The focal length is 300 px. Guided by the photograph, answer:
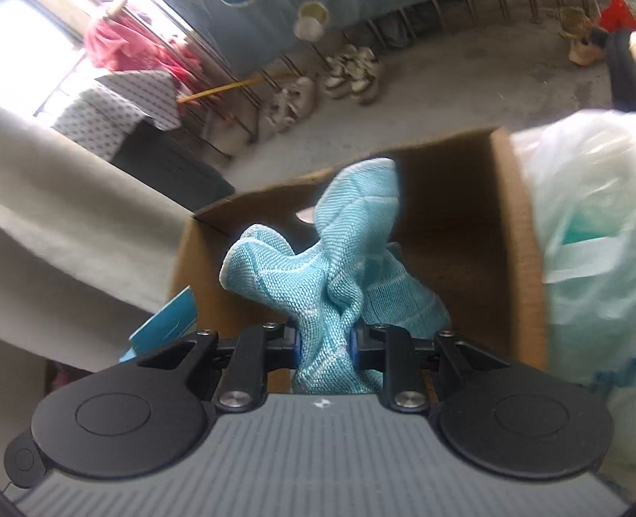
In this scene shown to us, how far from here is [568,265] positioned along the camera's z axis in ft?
0.355

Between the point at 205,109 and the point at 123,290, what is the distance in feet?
4.369

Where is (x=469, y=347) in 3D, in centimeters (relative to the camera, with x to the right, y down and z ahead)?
(4.9, 3.1, 8.6)

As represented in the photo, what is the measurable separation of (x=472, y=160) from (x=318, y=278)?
0.152 m

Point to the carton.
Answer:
[517, 247]

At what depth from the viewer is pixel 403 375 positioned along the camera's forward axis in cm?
7.4

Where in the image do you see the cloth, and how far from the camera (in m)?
(338, 271), 0.129 m

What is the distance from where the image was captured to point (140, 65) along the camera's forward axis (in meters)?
1.194

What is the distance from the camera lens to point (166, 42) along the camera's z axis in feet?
3.948

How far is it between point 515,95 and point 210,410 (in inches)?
45.17

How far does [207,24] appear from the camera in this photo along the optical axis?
104.7 centimetres

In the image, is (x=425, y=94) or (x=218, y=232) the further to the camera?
(x=425, y=94)

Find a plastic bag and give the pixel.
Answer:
[588,247]

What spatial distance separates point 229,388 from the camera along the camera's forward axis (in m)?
0.068

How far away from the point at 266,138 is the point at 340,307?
56.47 inches

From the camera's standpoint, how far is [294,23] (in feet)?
3.439

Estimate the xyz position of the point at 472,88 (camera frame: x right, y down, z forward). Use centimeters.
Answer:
(55.2, -60.0, 87.4)

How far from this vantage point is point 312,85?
1.312 meters

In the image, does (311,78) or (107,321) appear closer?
(107,321)

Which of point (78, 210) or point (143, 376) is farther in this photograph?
point (78, 210)
